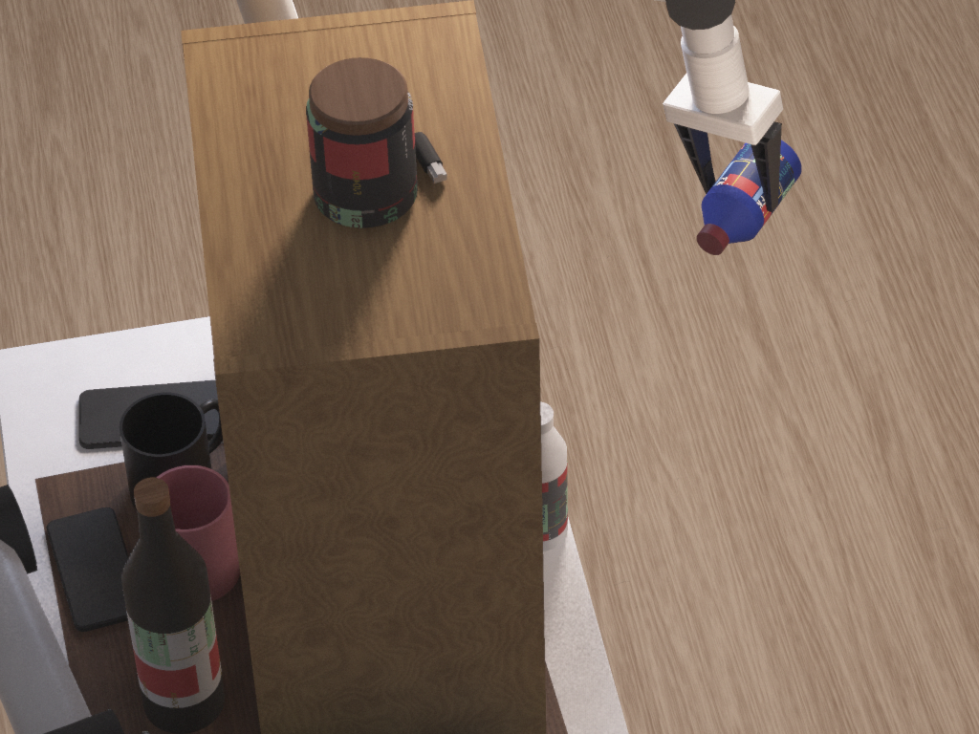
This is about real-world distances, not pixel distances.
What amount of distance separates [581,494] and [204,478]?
1.015m

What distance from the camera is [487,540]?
2664 millimetres

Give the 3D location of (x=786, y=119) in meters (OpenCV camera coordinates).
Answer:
(0.411, -0.342, 4.404)

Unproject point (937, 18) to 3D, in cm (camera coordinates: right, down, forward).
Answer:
(63.9, -49.7, 454.0)

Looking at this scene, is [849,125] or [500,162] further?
[849,125]

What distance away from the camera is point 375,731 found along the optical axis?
9.316 ft

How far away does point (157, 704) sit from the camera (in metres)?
2.905

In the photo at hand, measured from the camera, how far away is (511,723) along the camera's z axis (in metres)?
2.858

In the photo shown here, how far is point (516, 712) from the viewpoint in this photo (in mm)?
2846

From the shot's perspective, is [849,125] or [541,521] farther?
[849,125]

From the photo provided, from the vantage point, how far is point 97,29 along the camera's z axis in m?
4.567

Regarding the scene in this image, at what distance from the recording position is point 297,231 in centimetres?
257.8

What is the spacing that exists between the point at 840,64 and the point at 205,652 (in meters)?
1.908

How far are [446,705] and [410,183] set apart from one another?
518 millimetres

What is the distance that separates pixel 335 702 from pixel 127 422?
424 mm

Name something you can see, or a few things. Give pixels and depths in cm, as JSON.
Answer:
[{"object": "phone", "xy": [91, 567], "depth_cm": 305.5}, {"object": "bottle", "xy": [742, 200], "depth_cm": 312.2}]

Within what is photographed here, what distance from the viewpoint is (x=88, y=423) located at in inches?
125.24

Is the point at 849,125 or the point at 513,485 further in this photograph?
the point at 849,125
